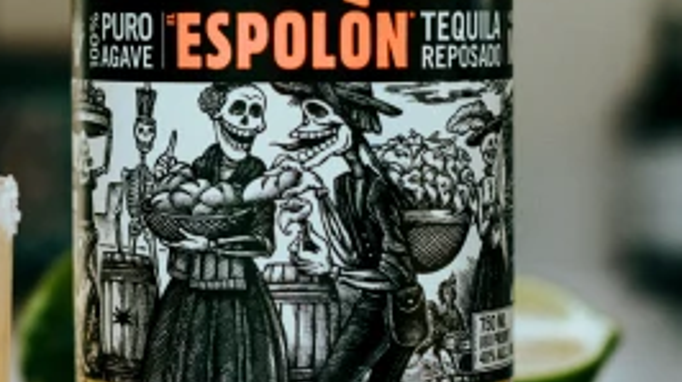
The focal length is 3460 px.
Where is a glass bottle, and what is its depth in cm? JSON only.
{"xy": [291, 101], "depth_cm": 72.1}
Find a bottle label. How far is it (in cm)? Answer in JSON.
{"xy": [296, 188], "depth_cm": 72.2}
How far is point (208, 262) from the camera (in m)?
0.725
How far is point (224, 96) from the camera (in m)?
0.723
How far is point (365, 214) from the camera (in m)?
0.724
